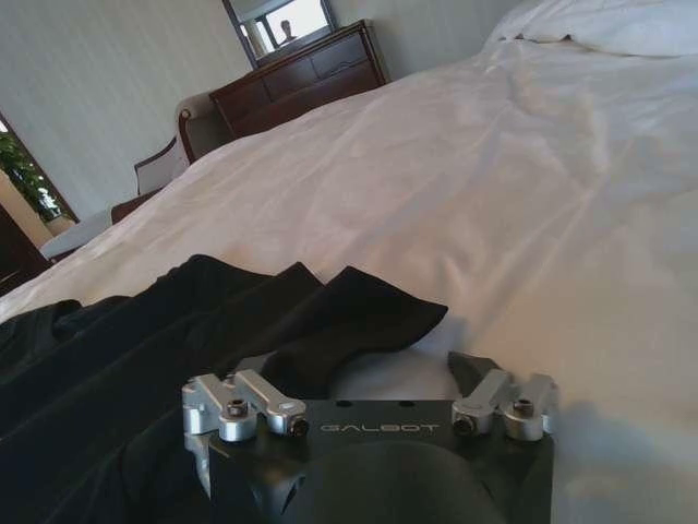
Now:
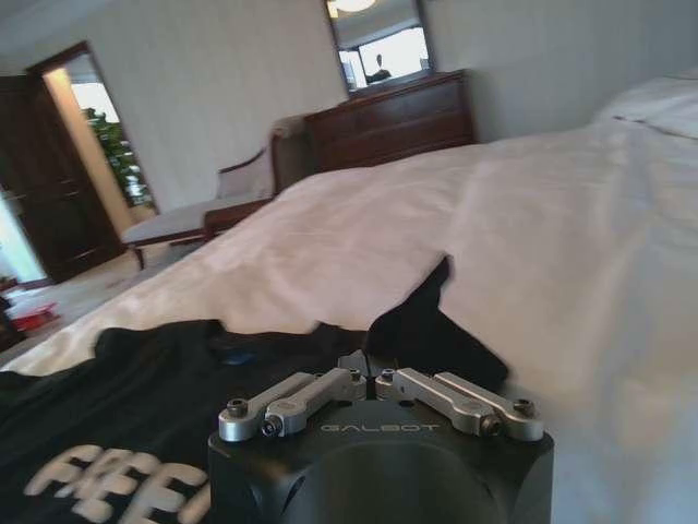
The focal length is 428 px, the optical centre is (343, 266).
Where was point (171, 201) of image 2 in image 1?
[88, 207]
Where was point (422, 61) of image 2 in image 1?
[323, 19]
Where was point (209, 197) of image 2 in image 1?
[129, 195]
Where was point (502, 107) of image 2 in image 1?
[410, 55]
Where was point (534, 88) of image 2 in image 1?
[438, 32]
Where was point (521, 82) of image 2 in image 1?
[424, 27]
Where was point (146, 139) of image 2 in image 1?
[46, 145]
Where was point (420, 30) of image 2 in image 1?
out of view
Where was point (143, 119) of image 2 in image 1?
[37, 122]
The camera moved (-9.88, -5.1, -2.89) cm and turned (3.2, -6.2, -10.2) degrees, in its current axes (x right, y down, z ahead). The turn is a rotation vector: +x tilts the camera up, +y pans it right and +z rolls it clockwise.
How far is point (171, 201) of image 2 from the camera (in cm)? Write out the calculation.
Same point in image 1: (88, 207)
Lens distortion: small
Corrected for the turn = (88, 207) rotated by (-3.2, 6.2, 10.2) degrees = (160, 196)
Disparity in x = 160 - 171 = -11 px
Pixels from centre = 160 - 343 = -183 px
Depth = (focal length * move right - pixels from centre * move ahead) / disparity = (428 * (-9.88) - (-183) * (-2.89)) / (-11) = (-4228.64 - 528.87) / (-11) = -4757.51 / (-11) = 432.5 cm
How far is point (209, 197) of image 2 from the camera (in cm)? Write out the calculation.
Same point in image 1: (129, 195)
Lens distortion: small
Corrected for the turn = (129, 195) rotated by (-3.2, 6.2, 10.2) degrees = (198, 191)
Disparity in x = 198 - 209 = -11 px
Pixels from centre = 198 - 343 = -145 px
Depth = (focal length * move right - pixels from centre * move ahead) / disparity = (428 * (-9.88) - (-145) * (-2.89)) / (-11) = (-4228.64 - 419.05) / (-11) = -4647.69 / (-11) = 422.5 cm
